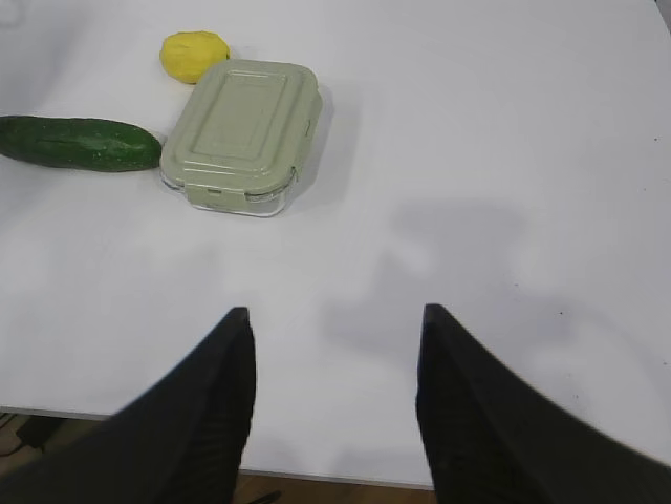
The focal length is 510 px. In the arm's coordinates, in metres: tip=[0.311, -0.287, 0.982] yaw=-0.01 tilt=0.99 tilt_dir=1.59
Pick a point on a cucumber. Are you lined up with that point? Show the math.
Cucumber: at (79, 143)
Where the gripper would land, going straight down: (342, 475)
Offset right in the image ≈ -0.216 m
Offset up in the image ≈ 0.256 m
Image right, in the arm's axes = (cos(yaw), sin(yaw)) = (cos(-0.01), sin(-0.01)) = (1.000, -0.010)
Image up, in the arm's axes = (-sin(yaw), cos(yaw)) = (0.010, 1.000)
Move = offset right * image right + offset up * image up = -0.216 * (1.000, -0.010) + 0.256 * (0.010, 1.000) = (-0.213, 0.258) m
Target = tip + move = (0.311, -0.287) + (-0.213, 0.258) = (0.098, -0.029) m
Length of the move = sqrt((-0.213)^2 + 0.258^2) = 0.335 m
Lined up (within 0.02 m)? 0.335 >= 0.02, so no
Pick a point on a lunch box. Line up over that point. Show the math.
Lunch box: at (241, 137)
Where the gripper would land, going straight down: (342, 475)
Offset right in the image ≈ -0.073 m
Offset up in the image ≈ 0.236 m
Image right, in the arm's axes = (cos(yaw), sin(yaw)) = (cos(-0.01), sin(-0.01)) = (1.000, -0.010)
Image up, in the arm's axes = (-sin(yaw), cos(yaw)) = (0.010, 1.000)
Move = offset right * image right + offset up * image up = -0.073 * (1.000, -0.010) + 0.236 * (0.010, 1.000) = (-0.071, 0.237) m
Target = tip + move = (0.311, -0.287) + (-0.071, 0.237) = (0.240, -0.050) m
Length of the move = sqrt((-0.071)^2 + 0.237^2) = 0.247 m
Already lined up (within 0.02 m)? 0.247 >= 0.02, so no
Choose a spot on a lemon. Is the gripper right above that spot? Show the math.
Lemon: at (194, 56)
Where the gripper would land, going straight down: (342, 475)
Offset right in the image ≈ -0.134 m
Offset up in the image ≈ 0.368 m
Image right, in the arm's axes = (cos(yaw), sin(yaw)) = (cos(-0.01), sin(-0.01)) = (1.000, -0.010)
Image up, in the arm's axes = (-sin(yaw), cos(yaw)) = (0.010, 1.000)
Move = offset right * image right + offset up * image up = -0.134 * (1.000, -0.010) + 0.368 * (0.010, 1.000) = (-0.130, 0.369) m
Target = tip + move = (0.311, -0.287) + (-0.130, 0.369) = (0.181, 0.082) m
Length of the move = sqrt((-0.130)^2 + 0.369^2) = 0.391 m
Lined up (within 0.02 m)? 0.391 >= 0.02, so no
